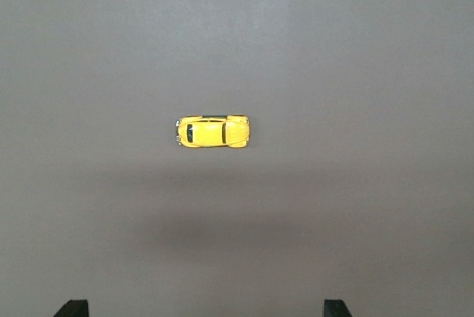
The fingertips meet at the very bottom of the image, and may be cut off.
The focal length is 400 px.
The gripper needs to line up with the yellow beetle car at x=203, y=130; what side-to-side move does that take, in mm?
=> 33 to the left
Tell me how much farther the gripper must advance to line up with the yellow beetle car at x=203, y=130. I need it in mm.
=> 416
